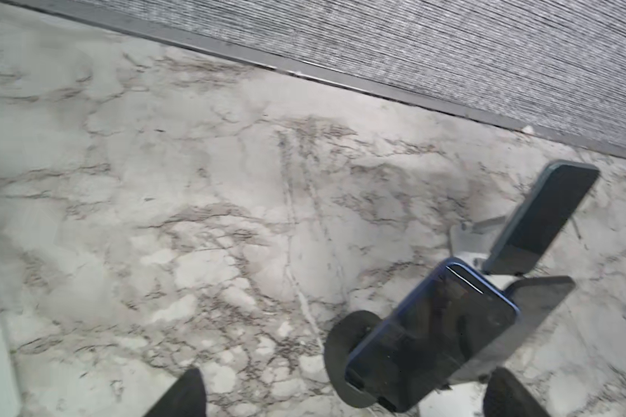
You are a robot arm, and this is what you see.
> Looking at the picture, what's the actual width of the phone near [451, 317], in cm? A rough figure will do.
Edge to edge, the phone near [451, 317] spans 7 cm.
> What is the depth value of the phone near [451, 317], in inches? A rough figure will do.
The phone near [451, 317] lies at roughly 11 in from the camera.
